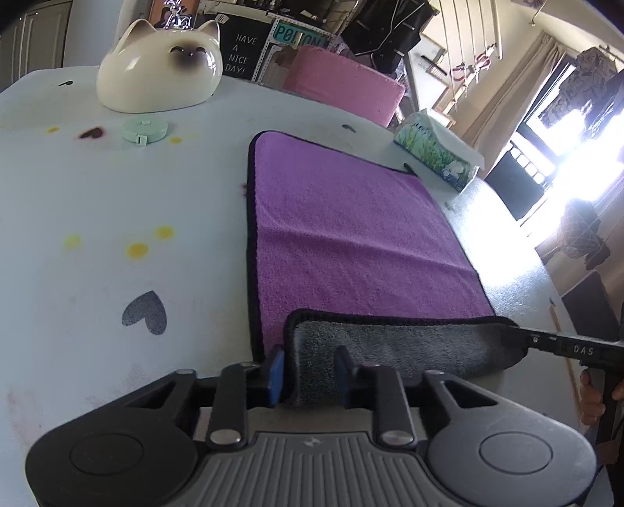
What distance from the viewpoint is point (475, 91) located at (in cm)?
201.9

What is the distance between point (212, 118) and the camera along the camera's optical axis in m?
0.304

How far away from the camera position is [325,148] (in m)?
0.355

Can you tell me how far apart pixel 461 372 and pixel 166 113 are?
1.361 feet

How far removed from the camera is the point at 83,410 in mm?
104

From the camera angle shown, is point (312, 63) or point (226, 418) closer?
point (226, 418)

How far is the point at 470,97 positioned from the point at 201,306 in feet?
10.165

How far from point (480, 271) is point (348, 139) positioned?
28.4cm

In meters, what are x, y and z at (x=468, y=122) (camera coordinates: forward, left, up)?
(2.320, -1.607, 1.656)

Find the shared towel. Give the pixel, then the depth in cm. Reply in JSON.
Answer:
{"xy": [350, 234], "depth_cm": 26.3}

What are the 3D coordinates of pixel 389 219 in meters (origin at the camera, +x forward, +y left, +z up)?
(0.311, -0.087, 0.072)

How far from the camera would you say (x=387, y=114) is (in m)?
1.663

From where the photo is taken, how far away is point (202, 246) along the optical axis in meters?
0.194

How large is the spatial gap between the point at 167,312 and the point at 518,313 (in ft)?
1.418

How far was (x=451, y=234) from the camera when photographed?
36.4 centimetres

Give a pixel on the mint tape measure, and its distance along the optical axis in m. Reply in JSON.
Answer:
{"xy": [145, 130], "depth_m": 0.225}

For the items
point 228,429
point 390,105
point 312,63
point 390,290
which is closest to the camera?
point 228,429

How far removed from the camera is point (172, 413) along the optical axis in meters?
0.067

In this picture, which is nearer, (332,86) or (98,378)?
(98,378)
